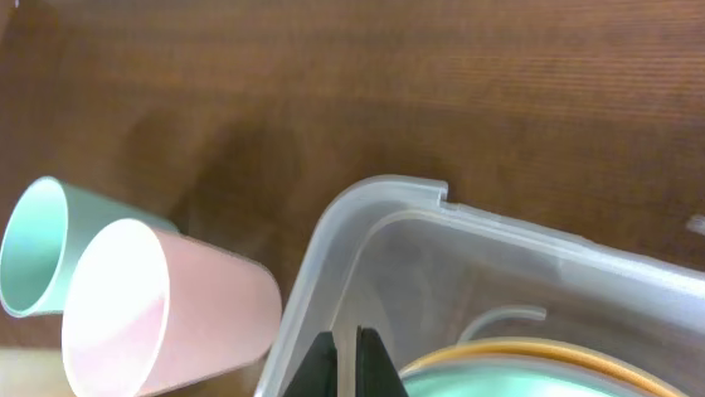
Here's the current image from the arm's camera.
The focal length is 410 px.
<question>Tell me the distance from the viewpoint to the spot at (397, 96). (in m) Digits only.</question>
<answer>0.221</answer>
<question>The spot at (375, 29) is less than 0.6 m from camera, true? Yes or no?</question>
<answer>yes</answer>
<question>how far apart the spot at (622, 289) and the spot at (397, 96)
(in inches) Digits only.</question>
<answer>5.3</answer>
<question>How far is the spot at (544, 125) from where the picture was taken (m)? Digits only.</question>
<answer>0.180</answer>
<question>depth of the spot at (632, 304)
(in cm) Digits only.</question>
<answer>14.8</answer>
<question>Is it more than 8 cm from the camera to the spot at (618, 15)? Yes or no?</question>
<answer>yes</answer>
